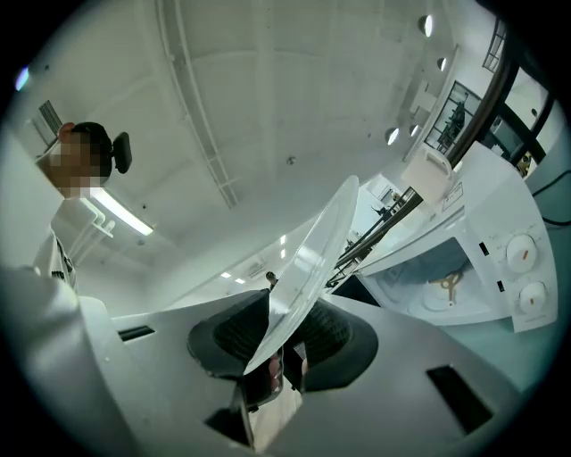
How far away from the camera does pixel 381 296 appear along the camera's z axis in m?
0.33

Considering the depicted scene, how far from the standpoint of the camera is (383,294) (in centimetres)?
33.6

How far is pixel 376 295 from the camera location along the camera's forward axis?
1.090 feet
